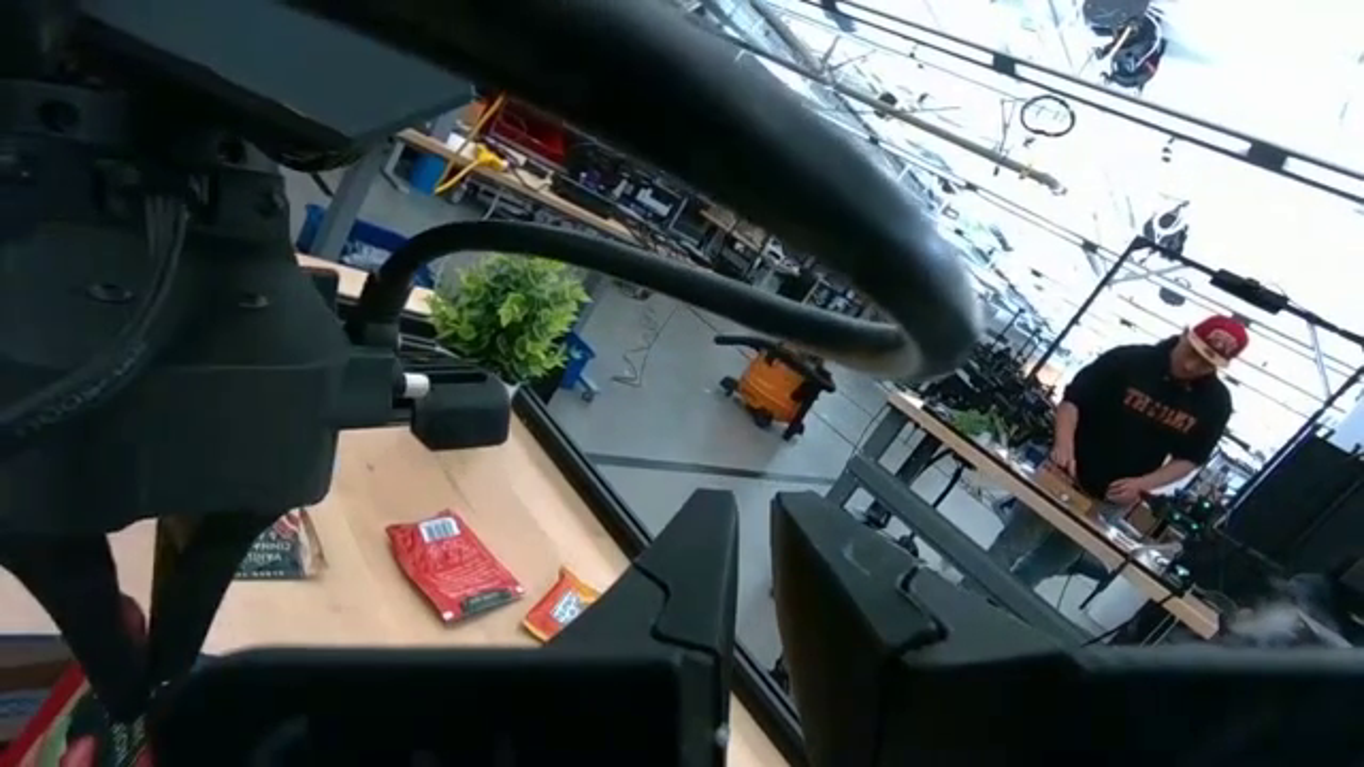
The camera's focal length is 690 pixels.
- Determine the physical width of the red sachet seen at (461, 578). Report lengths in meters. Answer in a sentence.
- Measured across, the red sachet seen at (461, 578) comes to 0.066 metres.
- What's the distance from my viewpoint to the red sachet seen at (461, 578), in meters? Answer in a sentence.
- The distance between the lens and the red sachet seen at (461, 578) is 0.403 metres.
